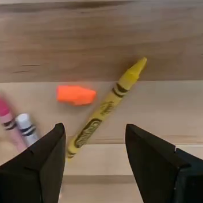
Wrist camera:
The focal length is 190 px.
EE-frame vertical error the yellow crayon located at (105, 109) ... up: 7 millimetres
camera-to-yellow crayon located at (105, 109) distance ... 121 millimetres
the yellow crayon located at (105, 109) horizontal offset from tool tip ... right: 5 millimetres
